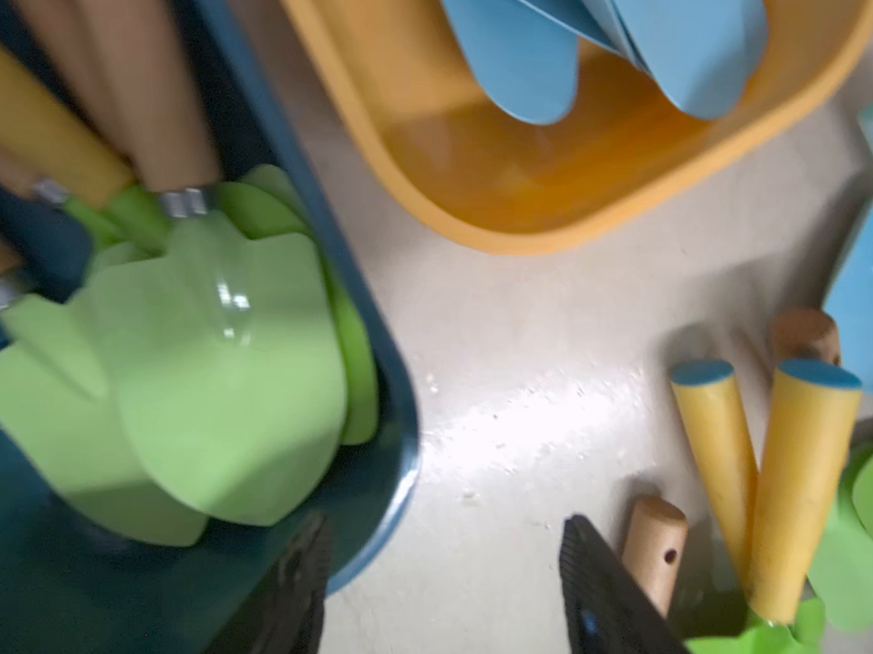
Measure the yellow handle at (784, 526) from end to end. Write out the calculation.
Actual span ~ 10.6 cm
Endpoints: (763, 618), (823, 363)
Span in the image = sqrt((823 - 763)**2 + (618 - 363)**2) = 262 px
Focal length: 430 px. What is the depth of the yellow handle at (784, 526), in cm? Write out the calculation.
Distance = focal length * actual span / span in the image = 430 * 10.6 / 262 = 17.4 cm
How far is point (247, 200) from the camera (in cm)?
14.4
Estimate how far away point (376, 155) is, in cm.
10.4
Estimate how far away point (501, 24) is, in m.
0.138
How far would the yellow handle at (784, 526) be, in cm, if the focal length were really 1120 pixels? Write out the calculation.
Distance = focal length * actual span / span in the image = 1120 * 10.6 / 262 = 45.3 cm
